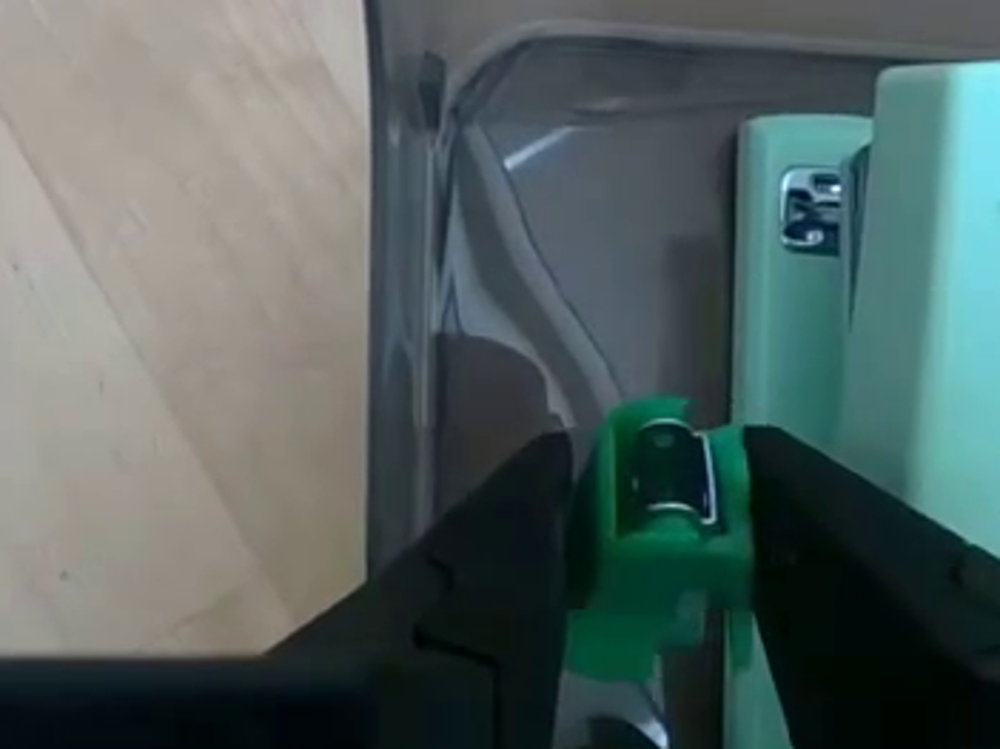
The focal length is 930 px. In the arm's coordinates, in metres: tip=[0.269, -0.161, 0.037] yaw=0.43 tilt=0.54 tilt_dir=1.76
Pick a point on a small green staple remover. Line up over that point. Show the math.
Small green staple remover: pixel (653, 522)
Going straight down, the gripper lands at: (654, 466)
Offset right in the picture: about -0.004 m
Offset up in the picture: about -0.005 m
Picture right, in the arm's axes = (cos(yaw), sin(yaw)) = (cos(0.43), sin(0.43)) = (0.909, 0.417)
Picture up, in the arm's axes = (-sin(yaw), cos(yaw)) = (-0.417, 0.909)
Move = offset right * picture right + offset up * picture up = -0.004 * (0.909, 0.417) + (-0.005) * (-0.417, 0.909) = (-0.002, -0.006) m
New position = tip + move = (0.269, -0.161) + (-0.002, -0.006) = (0.267, -0.167) m
Length of the move = sqrt((-0.002)^2 + (-0.006)^2) = 0.006 m
Lined up to begin with (within 0.02 m)? 0.006 < 0.02, so yes
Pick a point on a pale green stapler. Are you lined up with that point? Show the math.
Pale green stapler: pixel (990, 331)
Going straight down, the gripper lands at: (654, 466)
Offset right in the picture: about 0.033 m
Offset up in the picture: about 0.014 m
Picture right, in the arm's axes = (cos(yaw), sin(yaw)) = (cos(0.43), sin(0.43)) = (0.909, 0.417)
Picture up, in the arm's axes = (-sin(yaw), cos(yaw)) = (-0.417, 0.909)
Move = offset right * picture right + offset up * picture up = 0.033 * (0.909, 0.417) + 0.014 * (-0.417, 0.909) = (0.024, 0.026) m
New position = tip + move = (0.269, -0.161) + (0.024, 0.026) = (0.293, -0.135) m
Length of the move = sqrt(0.024^2 + 0.026^2) = 0.035 m
Lined up (within 0.02 m)? 0.035 >= 0.02, so no
